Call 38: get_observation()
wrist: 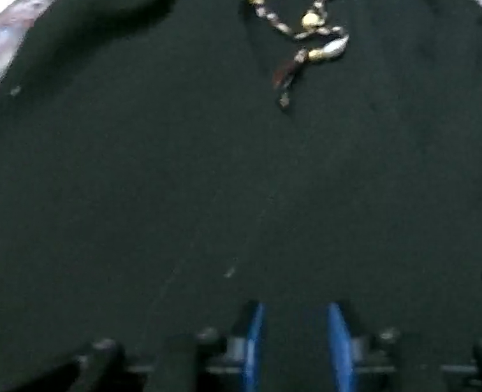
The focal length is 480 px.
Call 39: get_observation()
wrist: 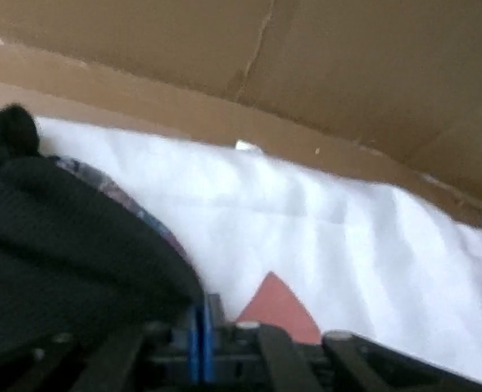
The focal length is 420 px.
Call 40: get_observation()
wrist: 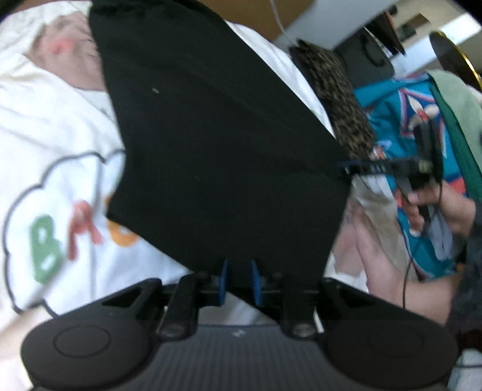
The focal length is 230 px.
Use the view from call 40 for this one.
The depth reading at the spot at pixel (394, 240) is 401 mm.
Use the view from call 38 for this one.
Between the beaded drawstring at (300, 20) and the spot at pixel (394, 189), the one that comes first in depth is the spot at pixel (394, 189).
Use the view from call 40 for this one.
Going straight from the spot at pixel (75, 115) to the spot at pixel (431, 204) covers 455 mm.
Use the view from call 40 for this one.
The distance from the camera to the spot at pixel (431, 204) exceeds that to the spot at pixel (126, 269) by 103 mm.
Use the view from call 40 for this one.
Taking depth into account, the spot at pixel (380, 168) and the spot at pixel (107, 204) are 321 mm apart.
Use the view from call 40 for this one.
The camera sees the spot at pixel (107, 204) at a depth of 144 mm.
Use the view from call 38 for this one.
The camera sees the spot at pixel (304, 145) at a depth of 267 mm.
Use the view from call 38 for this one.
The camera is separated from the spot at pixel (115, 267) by 210 mm.
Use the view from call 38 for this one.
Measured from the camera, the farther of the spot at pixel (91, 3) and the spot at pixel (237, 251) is the spot at pixel (91, 3).
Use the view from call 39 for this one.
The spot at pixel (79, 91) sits 216 mm from the camera.
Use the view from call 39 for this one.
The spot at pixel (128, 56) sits 225 mm from the camera.
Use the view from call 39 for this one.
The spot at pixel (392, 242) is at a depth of 214 mm.
